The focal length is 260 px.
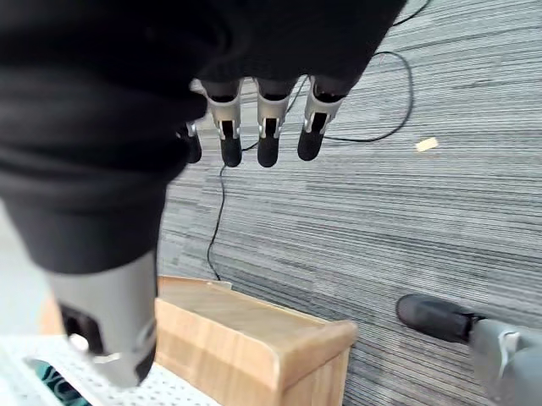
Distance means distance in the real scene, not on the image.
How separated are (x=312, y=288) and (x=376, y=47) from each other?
1.924 ft

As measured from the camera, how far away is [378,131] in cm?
65.6

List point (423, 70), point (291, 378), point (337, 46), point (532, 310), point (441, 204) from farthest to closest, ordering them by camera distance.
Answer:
1. point (423, 70)
2. point (441, 204)
3. point (532, 310)
4. point (291, 378)
5. point (337, 46)

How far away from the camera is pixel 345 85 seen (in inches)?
4.29

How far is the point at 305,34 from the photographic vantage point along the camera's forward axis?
0.212 feet

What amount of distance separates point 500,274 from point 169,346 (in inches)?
22.05

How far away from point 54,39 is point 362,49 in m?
0.070

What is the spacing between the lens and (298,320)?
40.6 cm

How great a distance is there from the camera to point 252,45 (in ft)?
0.208

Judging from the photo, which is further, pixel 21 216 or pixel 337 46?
pixel 337 46

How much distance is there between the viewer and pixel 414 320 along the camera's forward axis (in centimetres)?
48.2

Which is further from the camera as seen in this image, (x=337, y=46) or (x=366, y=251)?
(x=366, y=251)

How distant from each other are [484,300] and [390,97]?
0.496 m

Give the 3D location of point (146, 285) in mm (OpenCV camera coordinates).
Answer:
(-31, 17, 68)

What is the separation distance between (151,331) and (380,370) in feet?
1.881

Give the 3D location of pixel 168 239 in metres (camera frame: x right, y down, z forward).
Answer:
(-0.324, 0.072, 0.886)

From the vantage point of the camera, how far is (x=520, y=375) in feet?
0.904

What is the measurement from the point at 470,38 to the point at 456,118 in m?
0.216

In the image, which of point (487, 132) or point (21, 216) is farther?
point (487, 132)

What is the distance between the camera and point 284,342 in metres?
0.234

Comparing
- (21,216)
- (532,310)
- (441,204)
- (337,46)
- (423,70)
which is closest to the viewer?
(21,216)

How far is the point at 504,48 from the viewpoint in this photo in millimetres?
578

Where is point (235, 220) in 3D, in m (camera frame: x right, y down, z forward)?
(-0.086, 0.006, 0.779)
